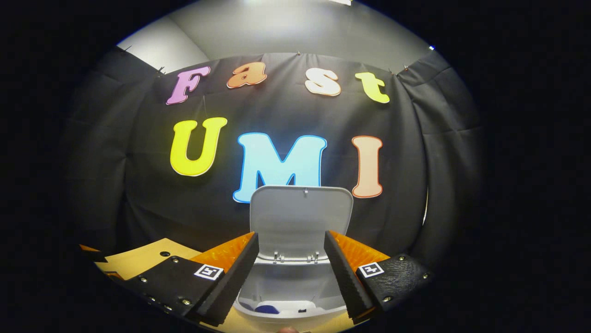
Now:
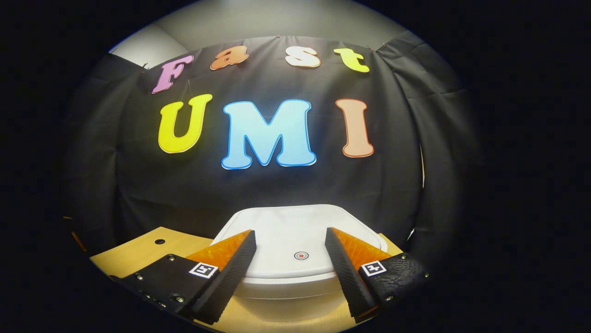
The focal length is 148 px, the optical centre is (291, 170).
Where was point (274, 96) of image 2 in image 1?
[290, 129]
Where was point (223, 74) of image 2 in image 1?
[240, 95]
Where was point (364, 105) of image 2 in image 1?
[379, 143]
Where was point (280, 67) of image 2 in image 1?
[299, 94]
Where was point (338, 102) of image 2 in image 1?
[354, 140]
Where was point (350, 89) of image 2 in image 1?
[368, 123]
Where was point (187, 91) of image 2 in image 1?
[201, 109]
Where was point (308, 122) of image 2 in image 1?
[322, 162]
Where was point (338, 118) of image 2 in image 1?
[352, 157]
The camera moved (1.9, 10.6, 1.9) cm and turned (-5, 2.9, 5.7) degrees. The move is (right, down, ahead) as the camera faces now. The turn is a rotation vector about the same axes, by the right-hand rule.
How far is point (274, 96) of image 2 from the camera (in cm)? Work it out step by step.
Same point in image 1: (290, 129)
Lens distortion: too large to triangulate
Estimated depth ~ 52.1 cm
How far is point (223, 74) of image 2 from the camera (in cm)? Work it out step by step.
Same point in image 1: (240, 95)
Lens distortion: too large to triangulate
Estimated depth ~ 49.4 cm
